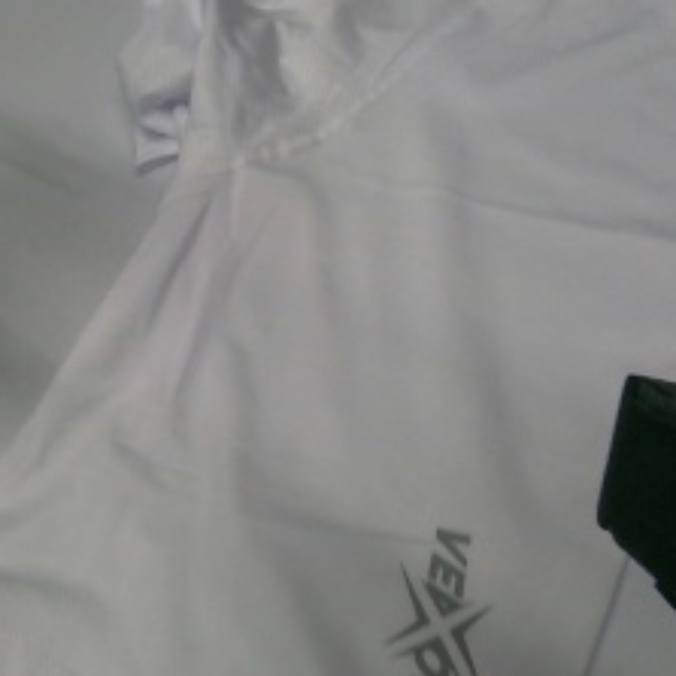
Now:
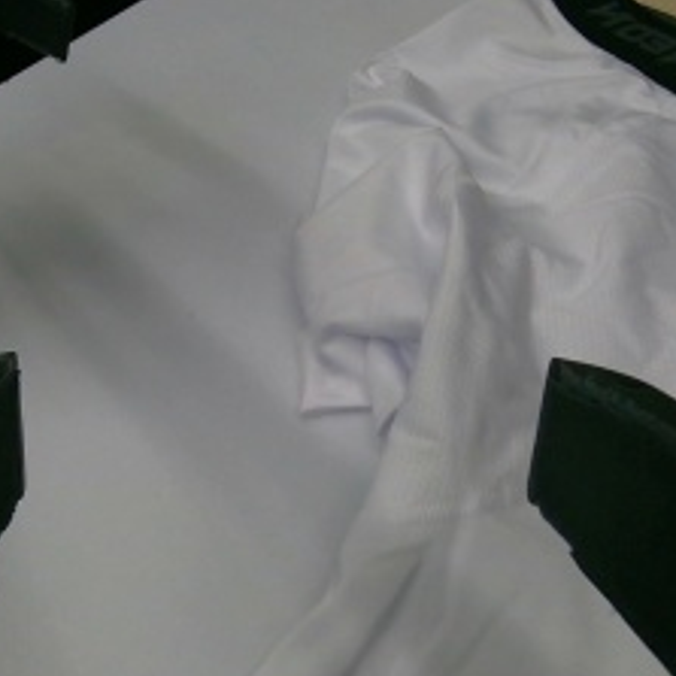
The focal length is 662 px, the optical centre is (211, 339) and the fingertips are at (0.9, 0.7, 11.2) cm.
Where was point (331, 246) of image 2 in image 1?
[140, 53]
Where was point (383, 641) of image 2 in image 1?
[191, 252]
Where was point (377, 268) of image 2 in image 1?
[168, 54]
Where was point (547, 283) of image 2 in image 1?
[288, 40]
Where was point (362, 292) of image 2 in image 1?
[160, 71]
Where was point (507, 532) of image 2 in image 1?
[269, 176]
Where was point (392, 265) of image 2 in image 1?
[177, 49]
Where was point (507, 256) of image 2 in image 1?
[256, 25]
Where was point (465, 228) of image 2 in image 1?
[218, 7]
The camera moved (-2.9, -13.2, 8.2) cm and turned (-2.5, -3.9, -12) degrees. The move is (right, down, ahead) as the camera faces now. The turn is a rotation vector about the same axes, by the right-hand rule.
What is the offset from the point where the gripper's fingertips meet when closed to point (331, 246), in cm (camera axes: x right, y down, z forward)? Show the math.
Same point in image 1: (140, 53)
Lens distortion: small
Without the rotation = (140, 53) rotated by (2.5, 3.9, 12) degrees = (249, 15)
Shift in y = 15 - 246 = -231 px
Pixels from centre = 15 - 339 = -324 px
Depth = (focal length × move down - pixels from centre × move ahead) / shift = (662 × (-13.2) - (-324) × 8.2) / (-231) = (-8738.4 - (-2656.8)) / (-231) = -6081.6 / (-231) = 26.3 cm
Right of the camera = (x - centre x) × depth / focal length = (331 - 211) × 26.3 / 662 = 4.8 cm
Down from the camera = (y - centre y) × depth / focal length = (246 - 339) × 26.3 / 662 = -3.7 cm
From the fingertips = (right, down, depth) - fingertips = (4.8, -3.7, 26.3) - (0.9, 0.7, 11.2) = (3.9, -4.4, 15.1) cm
Is that point where the fingertips would close? no
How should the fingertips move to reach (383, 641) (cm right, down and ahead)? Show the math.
Same point in image 1: (191, 252)
Lens distortion: small
Without the rotation = (191, 252) rotated by (2.5, 3.9, 12) degrees = (257, 225)
Shift in y = 225 - 641 = -416 px
Pixels from centre = 225 - 339 = -114 px
Depth = (focal length × move down - pixels from centre × move ahead) / shift = (662 × (-13.2) - (-114) × 8.2) / (-416) = (-8738.4 - (-934.8)) / (-416) = -7803.6 / (-416) = 18.8 cm
Right of the camera = (x - centre x) × depth / focal length = (383 - 211) × 18.8 / 662 = 4.9 cm
Down from the camera = (y - centre y) × depth / focal length = (641 - 339) × 18.8 / 662 = 8.6 cm
From the fingertips = (right, down, depth) - fingertips = (4.9, 8.6, 18.8) - (0.9, 0.7, 11.2) = (4.0, 7.9, 7.6) cm
Is that point where the fingertips would close? no
